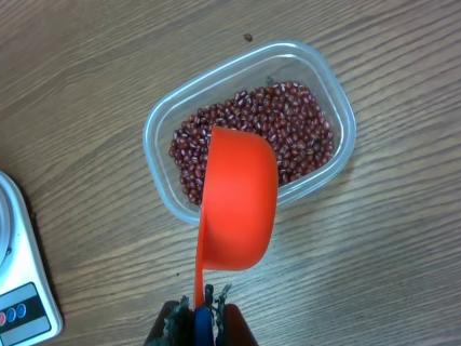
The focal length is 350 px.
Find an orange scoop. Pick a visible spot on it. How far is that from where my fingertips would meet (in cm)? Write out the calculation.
Where the fingertips would meet: pixel (212, 322), depth ≈ 9.5 cm
Orange scoop: pixel (241, 184), depth ≈ 12.4 cm
Forward = object depth − fingertip depth = 12.4 − 9.5 = 2.9 cm
Right of the fingertips ≈ 1.0 cm
Down from the fingertips ≈ -3.8 cm
Total distance = √(forward² + right² + down²) = √(2.9² + 1.0² + (-3.8)²) = 4.9 cm
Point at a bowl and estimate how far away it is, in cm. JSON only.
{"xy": [284, 60], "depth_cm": 27.6}
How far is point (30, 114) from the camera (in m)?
0.415
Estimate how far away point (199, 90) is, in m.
0.288
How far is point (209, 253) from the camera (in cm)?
12.5
